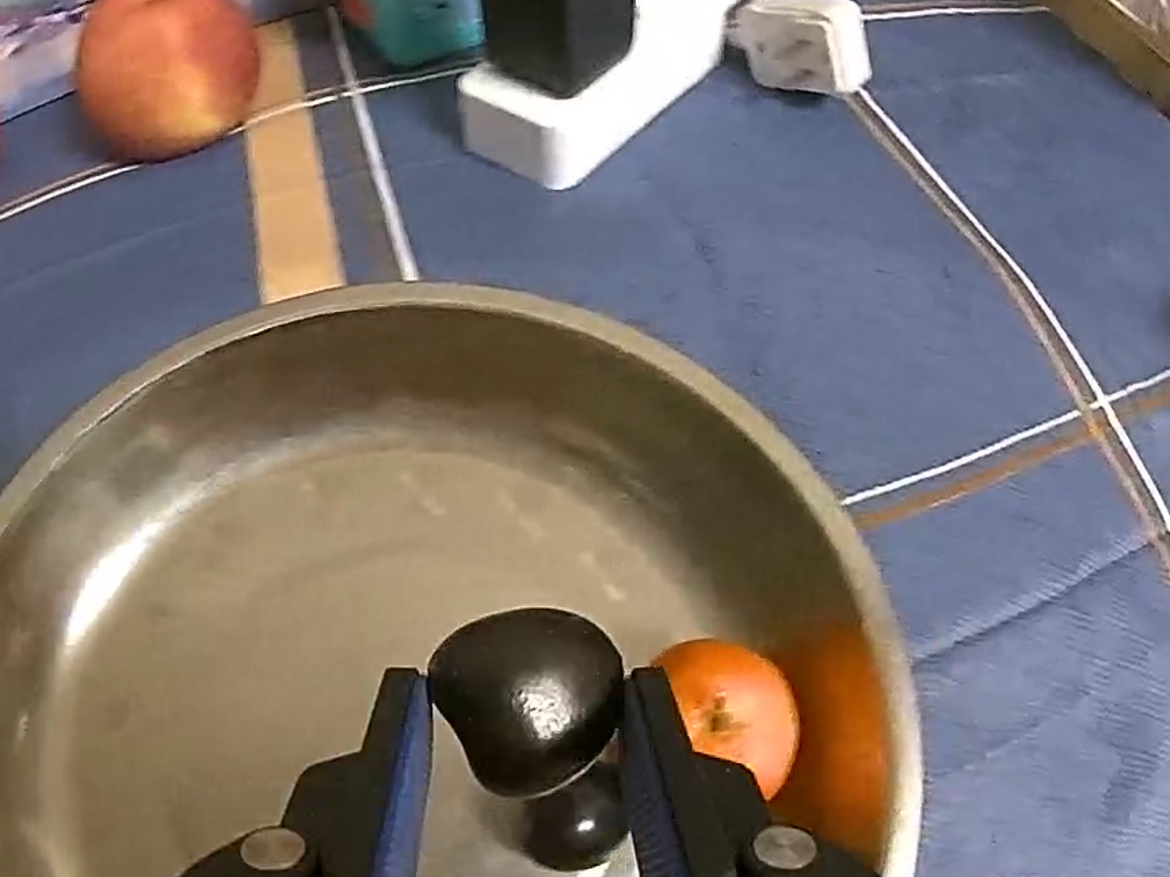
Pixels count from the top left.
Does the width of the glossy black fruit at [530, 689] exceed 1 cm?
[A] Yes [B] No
A
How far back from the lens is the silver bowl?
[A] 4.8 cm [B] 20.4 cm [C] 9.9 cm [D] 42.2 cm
B
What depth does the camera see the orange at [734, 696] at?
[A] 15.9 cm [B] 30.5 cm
A
